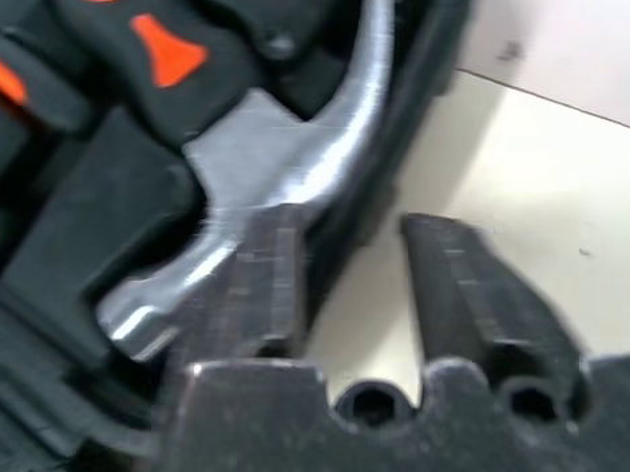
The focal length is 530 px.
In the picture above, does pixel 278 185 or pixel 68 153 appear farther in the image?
pixel 68 153

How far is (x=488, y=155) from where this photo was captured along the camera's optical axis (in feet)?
0.43

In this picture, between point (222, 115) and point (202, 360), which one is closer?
point (202, 360)

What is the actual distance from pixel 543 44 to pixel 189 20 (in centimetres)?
9.1

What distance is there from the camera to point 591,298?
0.12 metres

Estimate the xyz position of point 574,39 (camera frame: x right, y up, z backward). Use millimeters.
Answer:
(67, 50, -132)

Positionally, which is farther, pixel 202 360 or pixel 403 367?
pixel 403 367

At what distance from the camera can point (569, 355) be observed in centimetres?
7.0

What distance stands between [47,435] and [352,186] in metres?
0.08

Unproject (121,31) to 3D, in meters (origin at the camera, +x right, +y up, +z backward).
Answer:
(-0.049, 0.052, -0.132)

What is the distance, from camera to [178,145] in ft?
0.41

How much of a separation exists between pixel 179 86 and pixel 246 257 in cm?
5.8

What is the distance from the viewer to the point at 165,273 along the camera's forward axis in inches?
4.69

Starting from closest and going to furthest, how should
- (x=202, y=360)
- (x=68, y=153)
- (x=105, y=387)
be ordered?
(x=202, y=360) → (x=105, y=387) → (x=68, y=153)

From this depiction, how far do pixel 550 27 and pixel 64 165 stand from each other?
0.13 meters

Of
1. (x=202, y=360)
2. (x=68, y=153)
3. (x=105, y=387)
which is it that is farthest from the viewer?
(x=68, y=153)

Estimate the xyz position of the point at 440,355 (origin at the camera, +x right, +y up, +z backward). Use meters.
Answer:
(0.021, -0.020, -0.089)

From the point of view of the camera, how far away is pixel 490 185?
0.13 m

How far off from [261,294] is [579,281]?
0.08 meters

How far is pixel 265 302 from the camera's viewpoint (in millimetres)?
76

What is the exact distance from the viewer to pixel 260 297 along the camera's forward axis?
7.7 centimetres

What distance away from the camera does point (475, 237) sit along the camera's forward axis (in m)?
0.10
